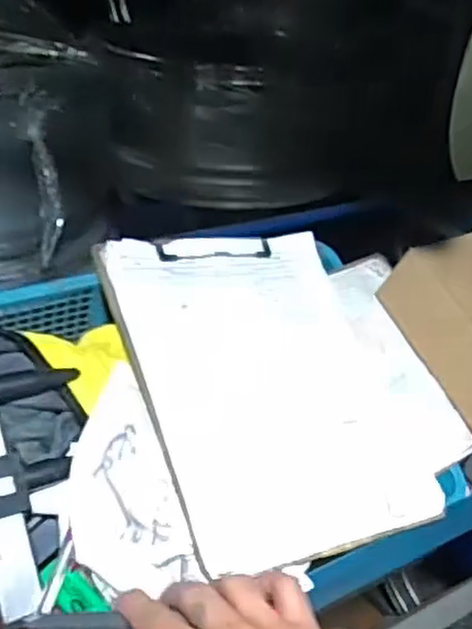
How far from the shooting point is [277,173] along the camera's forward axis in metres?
1.35

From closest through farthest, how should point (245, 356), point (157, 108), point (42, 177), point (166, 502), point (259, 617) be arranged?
point (259, 617), point (166, 502), point (245, 356), point (42, 177), point (157, 108)

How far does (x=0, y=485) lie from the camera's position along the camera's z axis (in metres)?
0.48

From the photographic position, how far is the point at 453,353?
627 millimetres

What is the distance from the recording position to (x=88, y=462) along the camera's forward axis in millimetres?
497

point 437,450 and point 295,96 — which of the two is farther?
point 295,96

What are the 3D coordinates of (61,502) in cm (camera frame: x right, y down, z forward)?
(-12.8, 13.7, 49.9)

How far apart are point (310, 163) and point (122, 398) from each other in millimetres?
924

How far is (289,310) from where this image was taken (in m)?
0.64

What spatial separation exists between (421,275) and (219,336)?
0.654ft

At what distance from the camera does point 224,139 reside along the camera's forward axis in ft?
4.31

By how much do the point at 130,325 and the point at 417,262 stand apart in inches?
10.69

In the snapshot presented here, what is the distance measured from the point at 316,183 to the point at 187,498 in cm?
95.9

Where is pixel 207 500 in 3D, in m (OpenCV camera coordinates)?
(-0.021, 0.136, 0.497)

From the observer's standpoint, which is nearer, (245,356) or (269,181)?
(245,356)

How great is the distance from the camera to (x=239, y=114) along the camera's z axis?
1.30 m

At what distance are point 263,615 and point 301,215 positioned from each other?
1074 millimetres

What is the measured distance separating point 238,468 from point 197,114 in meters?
0.91

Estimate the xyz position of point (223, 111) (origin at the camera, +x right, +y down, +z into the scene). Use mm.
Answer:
(-21, -359, 1296)

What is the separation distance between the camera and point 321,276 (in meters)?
0.68

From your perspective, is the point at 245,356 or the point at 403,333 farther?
the point at 403,333

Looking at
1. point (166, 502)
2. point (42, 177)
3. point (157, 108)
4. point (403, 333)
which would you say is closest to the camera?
point (166, 502)

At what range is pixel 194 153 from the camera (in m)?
1.32
